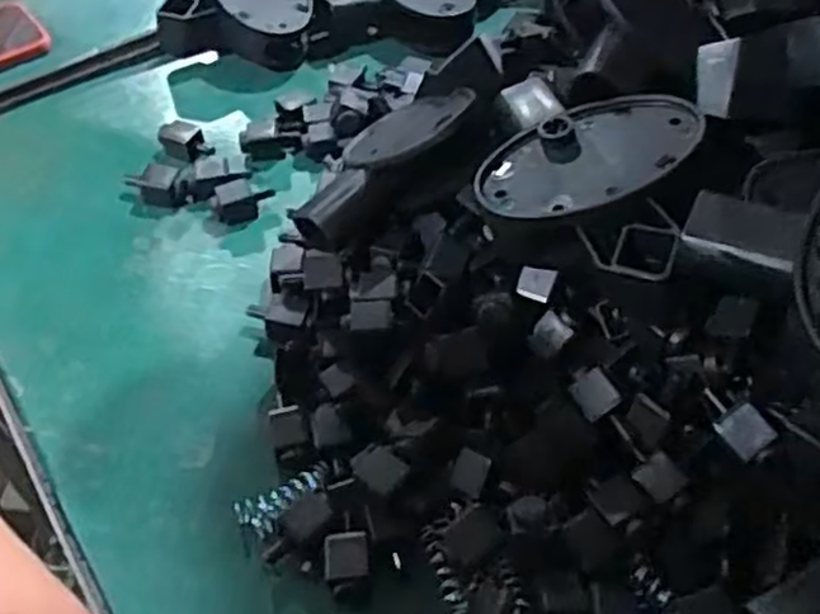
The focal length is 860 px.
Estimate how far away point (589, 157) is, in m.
0.365
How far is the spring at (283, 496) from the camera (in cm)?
38.0
